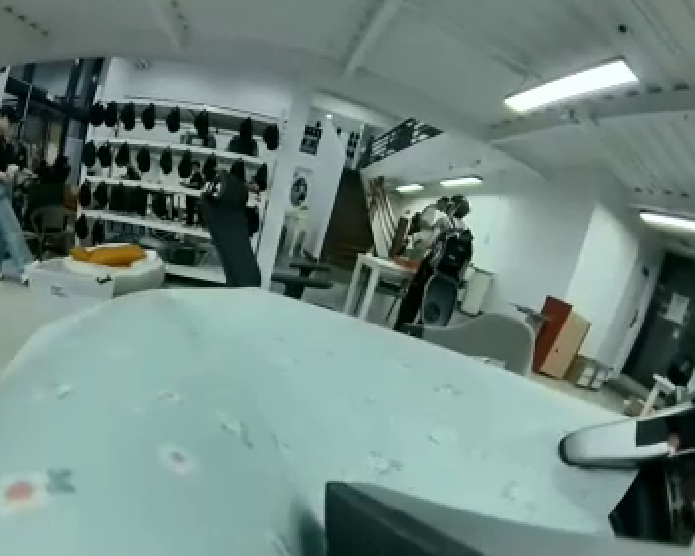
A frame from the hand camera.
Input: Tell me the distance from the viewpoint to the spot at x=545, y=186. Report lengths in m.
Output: Somewhere near 4.278 metres.
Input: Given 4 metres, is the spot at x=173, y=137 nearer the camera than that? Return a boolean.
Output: True
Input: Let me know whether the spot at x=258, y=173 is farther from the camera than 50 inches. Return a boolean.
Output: True
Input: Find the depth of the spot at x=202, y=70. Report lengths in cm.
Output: Approximately 659.7 centimetres.
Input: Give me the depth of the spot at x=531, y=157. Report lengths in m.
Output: Roughly 4.051 metres.
